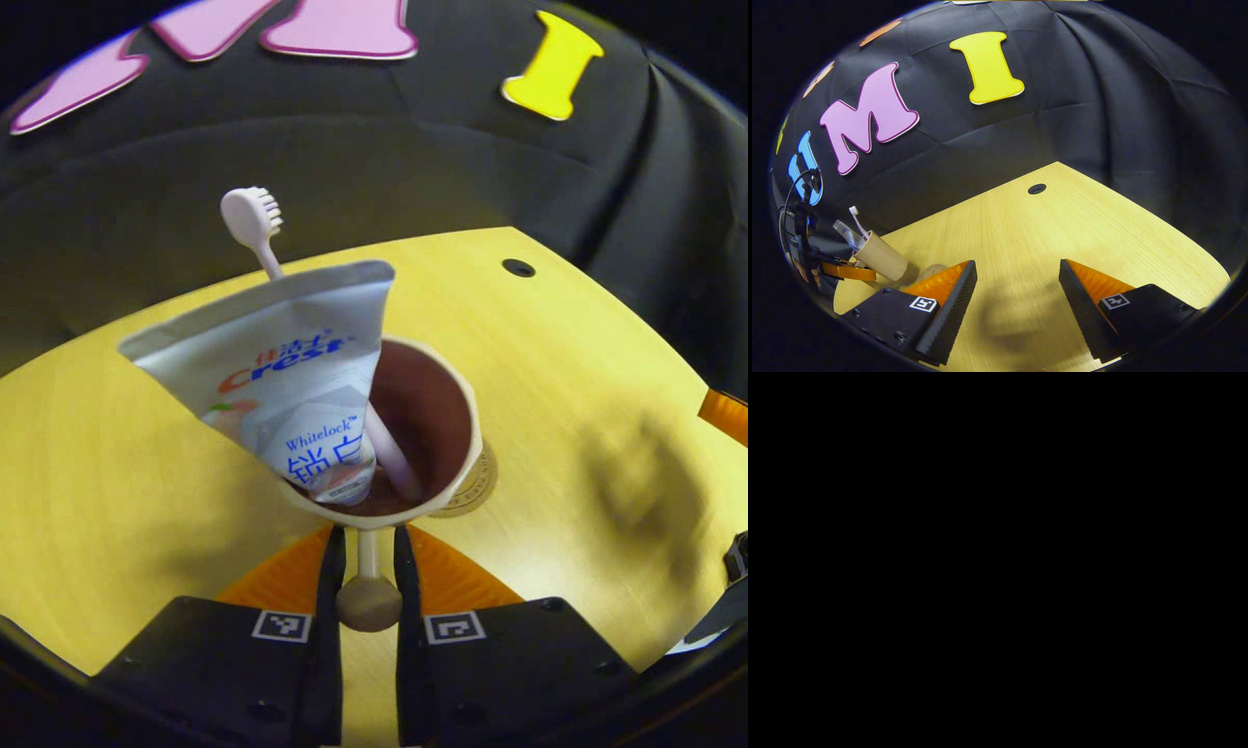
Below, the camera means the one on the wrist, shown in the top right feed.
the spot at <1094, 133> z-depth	49.2 cm
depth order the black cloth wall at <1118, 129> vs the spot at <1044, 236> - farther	the black cloth wall at <1118, 129>
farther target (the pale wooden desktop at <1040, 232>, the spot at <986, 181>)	the spot at <986, 181>
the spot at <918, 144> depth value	43.7 cm
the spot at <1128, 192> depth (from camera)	46.7 cm
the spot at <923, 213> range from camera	55.3 cm
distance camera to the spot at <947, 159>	48.3 cm
